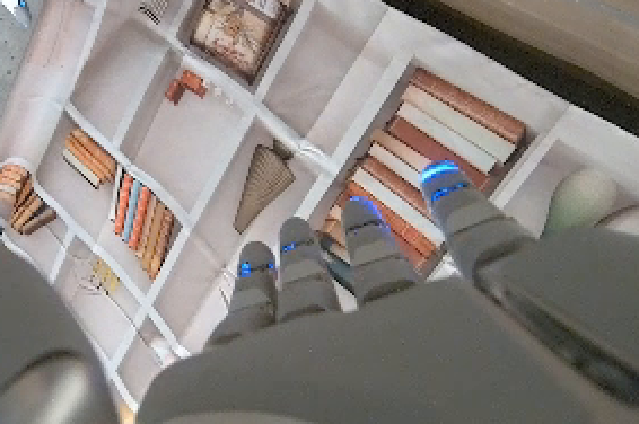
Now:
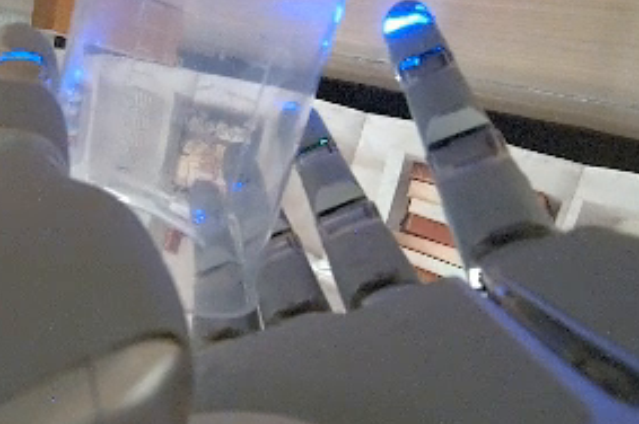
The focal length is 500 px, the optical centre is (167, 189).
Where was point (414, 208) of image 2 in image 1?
[403, 112]
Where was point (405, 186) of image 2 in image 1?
[401, 88]
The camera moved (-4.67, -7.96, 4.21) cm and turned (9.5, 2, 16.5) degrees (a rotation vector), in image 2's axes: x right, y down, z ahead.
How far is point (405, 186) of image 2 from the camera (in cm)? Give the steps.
In image 1: (401, 88)
Lens distortion: small, but non-square pixels can throw off triangulation
Depth ≈ 58.4 cm
